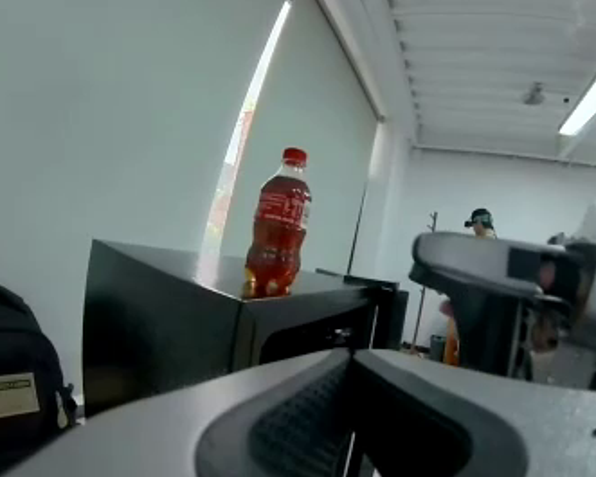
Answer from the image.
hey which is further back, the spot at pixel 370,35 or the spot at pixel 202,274 The spot at pixel 370,35 is deeper.
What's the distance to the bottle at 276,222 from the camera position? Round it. About 12 inches from the camera.
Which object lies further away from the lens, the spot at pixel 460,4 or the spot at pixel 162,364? The spot at pixel 460,4 is deeper.
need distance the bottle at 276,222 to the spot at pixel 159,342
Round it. Estimated: 7 inches.
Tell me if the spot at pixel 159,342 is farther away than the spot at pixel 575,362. yes
